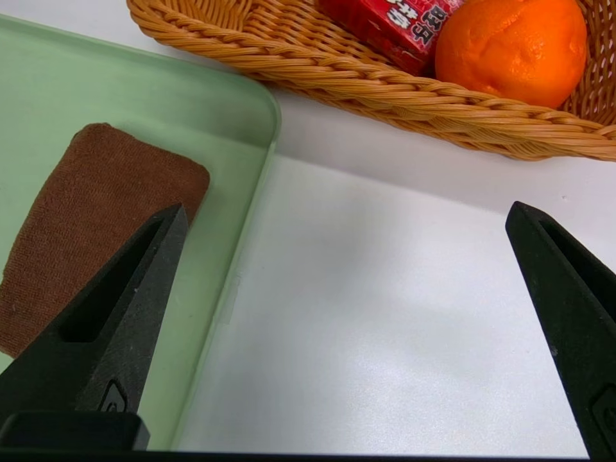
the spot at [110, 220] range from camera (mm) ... 215
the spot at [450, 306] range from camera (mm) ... 259
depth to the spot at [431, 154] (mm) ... 284
